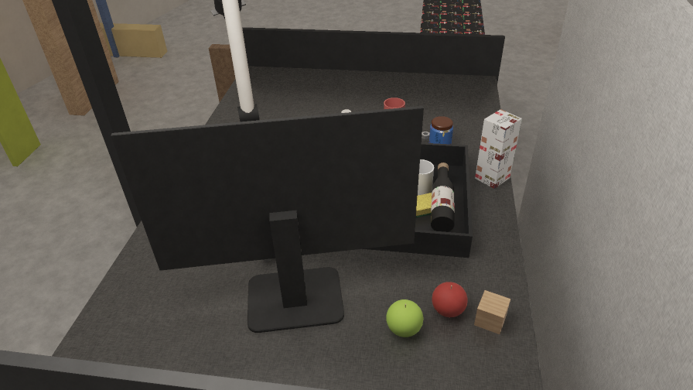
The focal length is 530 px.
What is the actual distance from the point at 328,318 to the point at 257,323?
16.0 cm

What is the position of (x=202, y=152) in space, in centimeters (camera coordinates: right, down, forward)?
(-26.3, -7.8, 97.0)

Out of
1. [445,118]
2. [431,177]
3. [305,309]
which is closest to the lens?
[305,309]

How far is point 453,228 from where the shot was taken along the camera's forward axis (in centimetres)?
143.0

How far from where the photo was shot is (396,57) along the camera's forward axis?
212.3 centimetres

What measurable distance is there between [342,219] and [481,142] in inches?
23.54

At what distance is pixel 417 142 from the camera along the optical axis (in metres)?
1.015

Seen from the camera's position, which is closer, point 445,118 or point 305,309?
point 305,309

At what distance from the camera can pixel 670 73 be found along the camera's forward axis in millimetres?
1078

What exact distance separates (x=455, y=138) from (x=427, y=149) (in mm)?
194

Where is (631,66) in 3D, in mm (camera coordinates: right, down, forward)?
(687, -309, 1284)

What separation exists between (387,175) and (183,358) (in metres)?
0.588

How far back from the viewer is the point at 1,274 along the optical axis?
238.5 cm

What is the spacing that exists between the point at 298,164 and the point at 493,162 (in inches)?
28.19

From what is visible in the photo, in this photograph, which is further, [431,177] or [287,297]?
[431,177]

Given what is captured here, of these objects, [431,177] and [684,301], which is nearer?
[684,301]

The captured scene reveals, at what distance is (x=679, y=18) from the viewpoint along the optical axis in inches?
41.56

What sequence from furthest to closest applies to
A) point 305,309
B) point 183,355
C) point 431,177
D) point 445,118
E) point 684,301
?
point 445,118
point 431,177
point 305,309
point 183,355
point 684,301

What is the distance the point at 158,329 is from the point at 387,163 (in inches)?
25.33

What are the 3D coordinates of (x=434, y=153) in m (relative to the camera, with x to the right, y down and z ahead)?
(0.269, -0.127, 1.634)

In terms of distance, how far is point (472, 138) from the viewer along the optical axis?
1.769 meters

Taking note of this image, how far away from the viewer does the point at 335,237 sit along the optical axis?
114.4cm

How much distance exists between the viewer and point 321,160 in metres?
1.014
